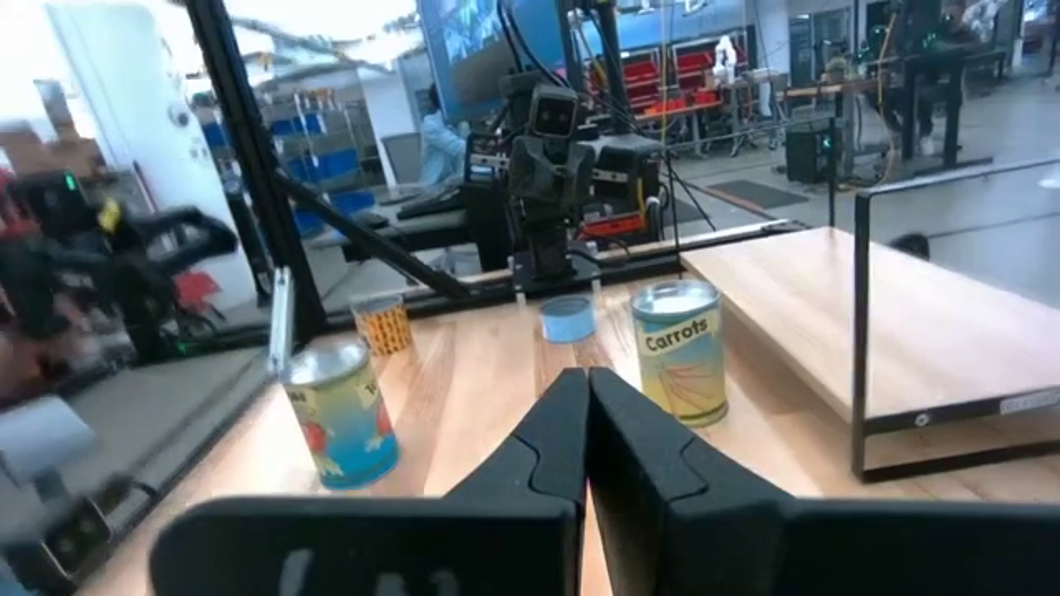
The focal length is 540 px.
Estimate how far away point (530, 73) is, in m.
0.62
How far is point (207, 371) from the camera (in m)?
0.73
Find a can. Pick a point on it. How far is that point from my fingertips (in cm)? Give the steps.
Where the fingertips would meet: at (586, 389), depth ≈ 10.9 cm
Can: at (674, 305), depth ≈ 38.6 cm
Forward = object depth - fingertip depth = 38.6 - 10.9 = 27.7 cm
Right of the fingertips ≈ 9.0 cm
Down from the fingertips ≈ -1.3 cm
Distance = sqrt(forward^2 + right^2 + down^2) = sqrt(27.7^2 + 9.0^2 + (-1.3)^2) = 29.2 cm
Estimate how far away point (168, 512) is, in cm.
42.6
